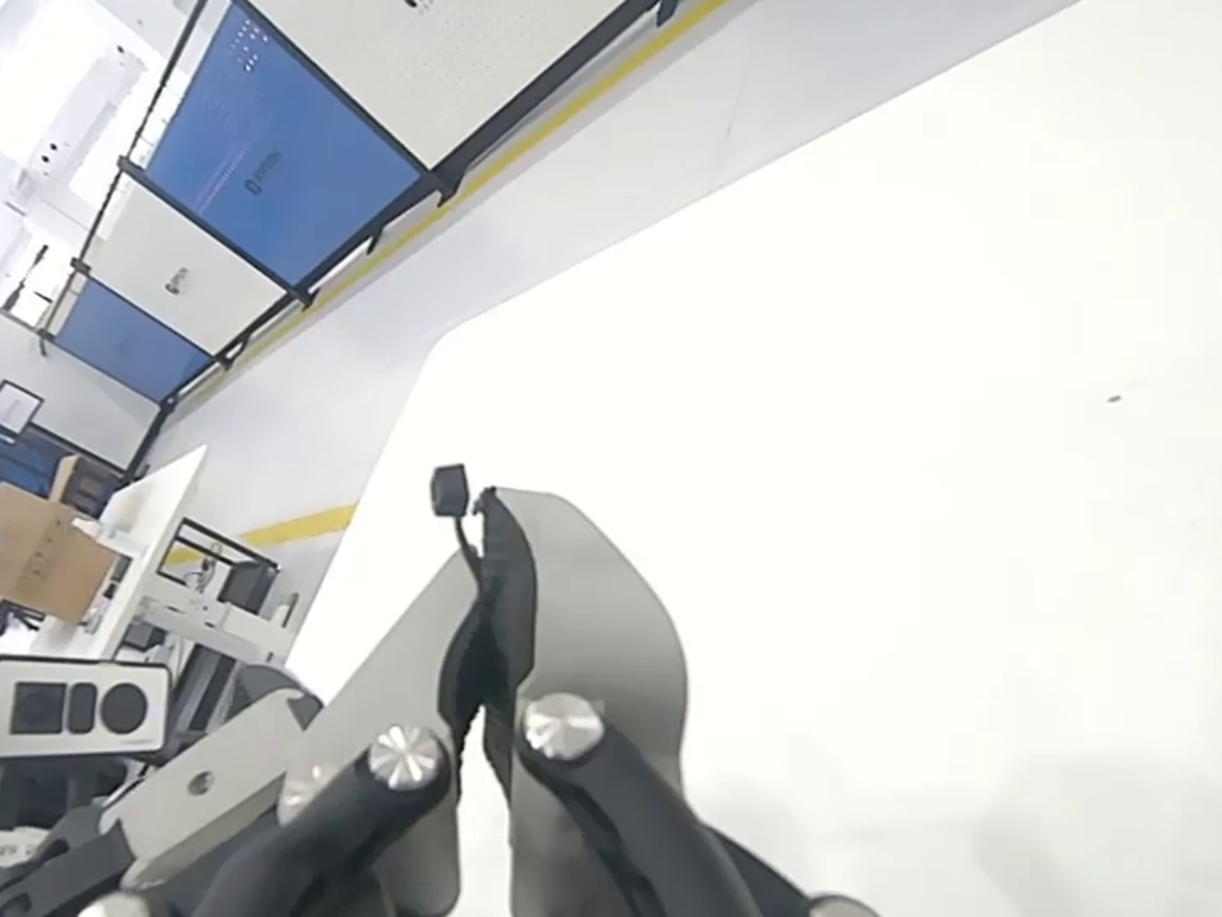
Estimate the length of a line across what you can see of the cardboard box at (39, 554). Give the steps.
Physical span ≈ 21.9 cm
Edge pixels: (18, 605), (60, 506)
Span in pixels = sqrt((60 - 18)^2 + (605 - 506)^2) = 108 px
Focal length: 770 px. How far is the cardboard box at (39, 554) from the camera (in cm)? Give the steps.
Depth = focal length * physical span / span in pixels = 770 * 21.9 / 108 = 156.1 cm
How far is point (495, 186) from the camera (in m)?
2.629
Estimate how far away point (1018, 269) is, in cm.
30.5
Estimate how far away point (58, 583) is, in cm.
156.3
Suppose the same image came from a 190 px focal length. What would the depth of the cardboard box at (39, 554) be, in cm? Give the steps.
Depth = focal length * physical span / span in pixels = 190 * 21.9 / 108 = 38.5 cm
